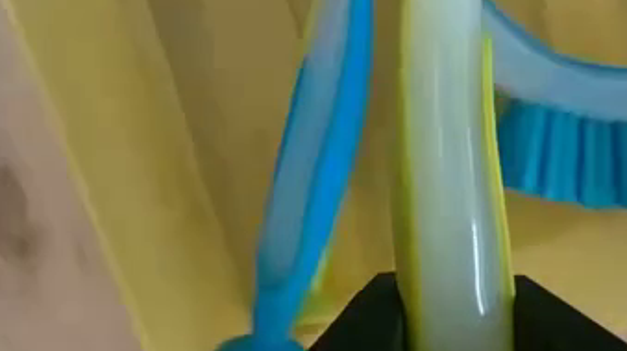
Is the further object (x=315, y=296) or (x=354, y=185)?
(x=354, y=185)

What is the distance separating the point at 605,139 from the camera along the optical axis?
0.576 feet

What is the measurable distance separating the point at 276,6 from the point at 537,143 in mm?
99

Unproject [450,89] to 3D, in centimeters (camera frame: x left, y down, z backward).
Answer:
(-2.2, -1.4, -9.5)

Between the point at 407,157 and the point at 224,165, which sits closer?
the point at 407,157

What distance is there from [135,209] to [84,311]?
41mm

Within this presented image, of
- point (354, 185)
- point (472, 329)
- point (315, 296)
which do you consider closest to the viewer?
point (472, 329)

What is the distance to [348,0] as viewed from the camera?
0.537 ft

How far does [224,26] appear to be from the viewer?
0.688 feet

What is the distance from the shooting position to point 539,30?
208 mm

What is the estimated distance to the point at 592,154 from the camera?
0.574 feet

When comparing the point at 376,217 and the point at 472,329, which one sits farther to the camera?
the point at 376,217

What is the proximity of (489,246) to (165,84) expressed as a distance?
0.484 ft

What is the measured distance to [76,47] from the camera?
20.3cm

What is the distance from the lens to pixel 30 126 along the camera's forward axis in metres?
0.213

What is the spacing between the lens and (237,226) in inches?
8.30

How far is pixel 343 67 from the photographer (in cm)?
16.4

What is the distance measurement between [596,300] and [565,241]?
25mm

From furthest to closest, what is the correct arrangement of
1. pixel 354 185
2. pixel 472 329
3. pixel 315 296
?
pixel 354 185, pixel 315 296, pixel 472 329

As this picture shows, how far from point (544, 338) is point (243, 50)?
15.8 cm

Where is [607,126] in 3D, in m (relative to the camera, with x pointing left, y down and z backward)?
(-0.091, -0.015, -0.176)

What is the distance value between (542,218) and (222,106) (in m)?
0.120

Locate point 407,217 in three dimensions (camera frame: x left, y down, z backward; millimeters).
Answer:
(-15, 7, -93)
